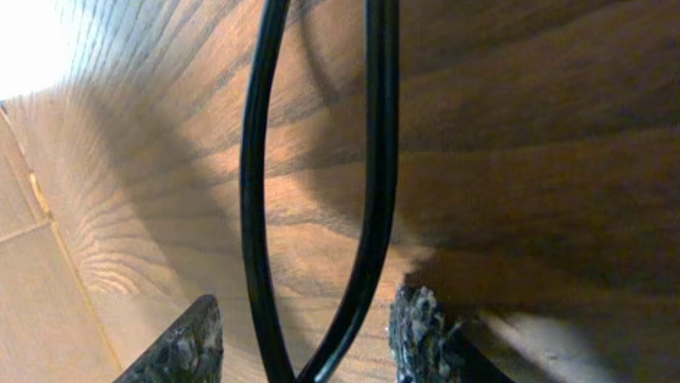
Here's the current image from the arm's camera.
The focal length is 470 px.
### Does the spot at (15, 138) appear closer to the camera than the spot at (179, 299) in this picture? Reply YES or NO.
NO.

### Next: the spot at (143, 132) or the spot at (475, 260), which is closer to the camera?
The spot at (475, 260).

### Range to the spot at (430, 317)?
8.3 centimeters.

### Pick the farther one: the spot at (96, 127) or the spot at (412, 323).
The spot at (96, 127).

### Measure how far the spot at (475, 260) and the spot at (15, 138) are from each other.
86.8 centimeters.

